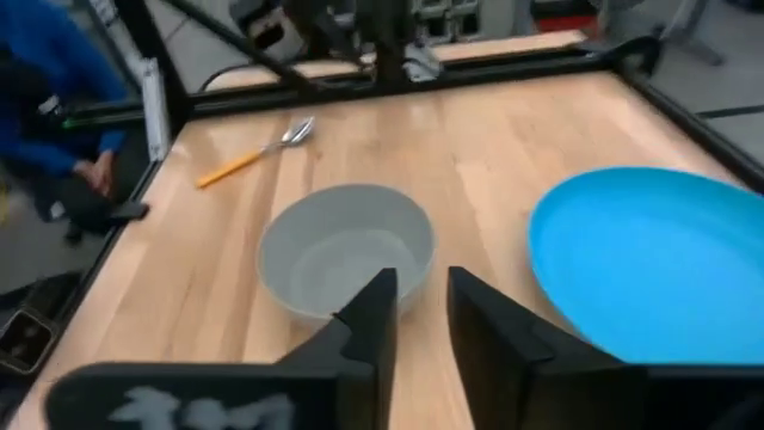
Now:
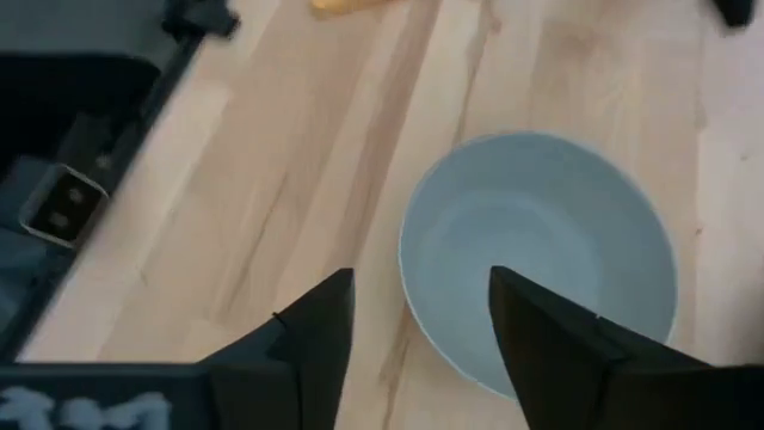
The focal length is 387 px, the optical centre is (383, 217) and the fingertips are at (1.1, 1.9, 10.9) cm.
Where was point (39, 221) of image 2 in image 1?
[3, 351]
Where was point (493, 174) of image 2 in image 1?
[325, 222]
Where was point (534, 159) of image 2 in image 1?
[342, 202]
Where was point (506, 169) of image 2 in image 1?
[331, 215]
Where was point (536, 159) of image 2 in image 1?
[343, 202]
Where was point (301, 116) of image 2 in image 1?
[199, 241]
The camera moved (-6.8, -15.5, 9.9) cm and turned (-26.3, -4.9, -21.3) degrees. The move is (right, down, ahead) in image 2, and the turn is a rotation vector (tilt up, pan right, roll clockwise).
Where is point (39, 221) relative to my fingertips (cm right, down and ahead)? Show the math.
Match in image 1: (3, 351)
Lens distortion: small
With the camera's turn undone = (3, 351) rotated by (26.3, 4.9, 21.3) degrees = (64, 35)
Disparity in y = 35 - 221 = -186 px
Pixels from centre = 35 - 217 = -182 px
Depth = (focal length * move down - pixels from centre * move ahead) / disparity = (387 * (-15.5) - (-182) * 9.9) / (-186) = (-5998.5 - (-1801.8)) / (-186) = -4196.7 / (-186) = 22.6 cm
Right of the camera ~ -20.3 cm
Down from the camera ~ 0.2 cm
From the fingertips = (right, down, depth) - fingertips = (-20.3, 0.2, 22.6) - (1.1, 1.9, 10.9) = (-21.4, -1.7, 11.7) cm
Between the fingers? no
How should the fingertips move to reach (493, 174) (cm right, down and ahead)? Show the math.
Match in image 1: (325, 222)
Lens distortion: small
With the camera's turn undone = (325, 222) rotated by (26.3, 4.9, 21.3) degrees = (392, 19)
Disparity in y = 19 - 174 = -155 px
Pixels from centre = 19 - 217 = -198 px
Depth = (focal length * move down - pixels from centre * move ahead) / disparity = (387 * (-15.5) - (-198) * 9.9) / (-155) = (-5998.5 - (-1960.2)) / (-155) = -4038.3 / (-155) = 26.1 cm
Right of the camera = (x - centre x) * depth / focal length = (493 - 383) * 26.1 / 387 = 7.4 cm
Down from the camera = (y - centre y) * depth / focal length = (174 - 217) * 26.1 / 387 = -2.9 cm
From the fingertips = (right, down, depth) - fingertips = (7.4, -2.9, 26.1) - (1.1, 1.9, 10.9) = (6.3, -4.8, 15.2) cm
Between the fingers? no
